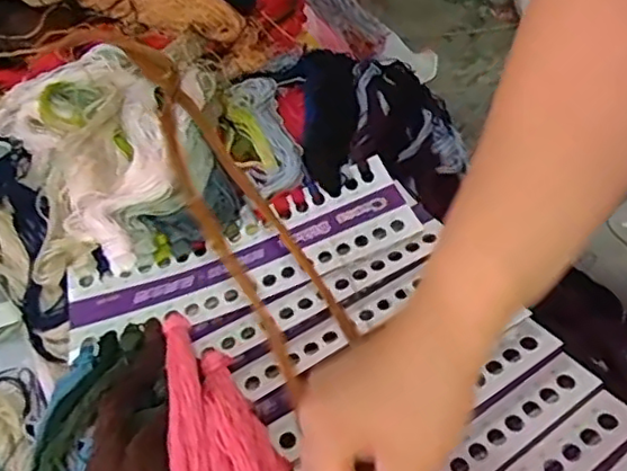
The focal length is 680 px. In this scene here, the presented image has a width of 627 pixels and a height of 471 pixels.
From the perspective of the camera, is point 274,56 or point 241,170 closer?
point 241,170

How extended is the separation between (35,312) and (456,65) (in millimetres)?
1319

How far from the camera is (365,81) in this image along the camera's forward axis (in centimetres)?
58.8

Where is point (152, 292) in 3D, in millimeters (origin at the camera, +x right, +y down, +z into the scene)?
(-110, 37, 478)

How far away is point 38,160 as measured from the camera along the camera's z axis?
567 millimetres

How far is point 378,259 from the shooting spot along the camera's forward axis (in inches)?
17.93

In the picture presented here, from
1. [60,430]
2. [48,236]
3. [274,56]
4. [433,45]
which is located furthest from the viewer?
[433,45]

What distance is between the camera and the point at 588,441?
1.255ft

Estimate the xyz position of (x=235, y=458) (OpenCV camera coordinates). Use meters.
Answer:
(-0.040, 0.115, 0.373)

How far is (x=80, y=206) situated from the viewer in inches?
19.78

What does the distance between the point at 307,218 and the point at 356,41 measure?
1.198 metres

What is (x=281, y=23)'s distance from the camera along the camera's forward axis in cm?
73.3

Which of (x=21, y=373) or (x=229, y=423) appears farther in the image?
(x=21, y=373)

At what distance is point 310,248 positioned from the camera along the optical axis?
0.473 meters

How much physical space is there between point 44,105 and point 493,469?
1.418 ft

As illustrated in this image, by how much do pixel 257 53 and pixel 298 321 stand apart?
352 millimetres

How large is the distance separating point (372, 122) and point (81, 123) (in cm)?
23.5

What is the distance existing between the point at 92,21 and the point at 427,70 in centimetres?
110.4

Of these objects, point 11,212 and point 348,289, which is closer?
point 348,289

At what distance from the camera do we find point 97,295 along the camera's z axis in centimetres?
47.9

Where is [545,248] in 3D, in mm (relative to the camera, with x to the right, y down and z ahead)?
(107, 5, 312)

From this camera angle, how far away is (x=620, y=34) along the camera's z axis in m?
0.289

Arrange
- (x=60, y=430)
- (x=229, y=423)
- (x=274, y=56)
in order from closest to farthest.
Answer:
(x=229, y=423), (x=60, y=430), (x=274, y=56)
